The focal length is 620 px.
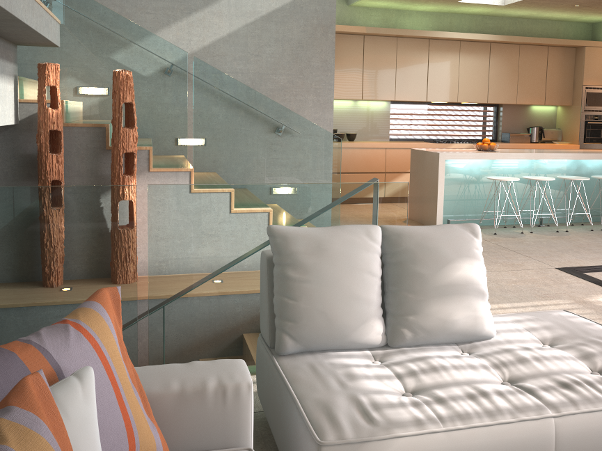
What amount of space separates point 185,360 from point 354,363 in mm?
1075

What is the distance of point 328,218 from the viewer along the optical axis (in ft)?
10.3

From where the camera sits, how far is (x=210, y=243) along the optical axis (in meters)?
3.03

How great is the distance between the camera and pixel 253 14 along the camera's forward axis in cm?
620

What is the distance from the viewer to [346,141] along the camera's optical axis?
9.19m

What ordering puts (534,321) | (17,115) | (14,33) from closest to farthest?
1. (534,321)
2. (14,33)
3. (17,115)

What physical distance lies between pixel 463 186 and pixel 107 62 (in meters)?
4.39

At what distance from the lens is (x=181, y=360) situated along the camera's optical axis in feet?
10.2

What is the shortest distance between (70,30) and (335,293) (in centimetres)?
338

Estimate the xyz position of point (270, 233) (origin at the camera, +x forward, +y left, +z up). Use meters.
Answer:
(2.46, 0.12, -0.03)

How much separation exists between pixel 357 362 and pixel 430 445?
540 mm

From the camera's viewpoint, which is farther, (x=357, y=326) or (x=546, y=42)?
(x=546, y=42)

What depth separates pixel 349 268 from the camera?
2.46 meters

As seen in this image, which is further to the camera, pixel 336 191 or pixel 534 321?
pixel 336 191

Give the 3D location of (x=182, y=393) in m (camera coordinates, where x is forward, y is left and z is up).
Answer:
(1.75, 0.32, -0.46)

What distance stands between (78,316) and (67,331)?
7cm

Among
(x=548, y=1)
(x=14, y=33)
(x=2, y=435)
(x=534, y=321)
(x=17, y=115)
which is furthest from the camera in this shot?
(x=548, y=1)

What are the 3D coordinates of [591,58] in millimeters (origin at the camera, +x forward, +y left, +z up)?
(9546, -4661, 2667)

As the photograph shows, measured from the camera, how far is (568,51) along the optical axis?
967cm

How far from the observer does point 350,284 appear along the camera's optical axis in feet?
8.06

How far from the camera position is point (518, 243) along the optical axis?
6452 millimetres

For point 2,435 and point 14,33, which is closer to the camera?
point 2,435

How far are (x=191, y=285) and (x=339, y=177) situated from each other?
2.57m
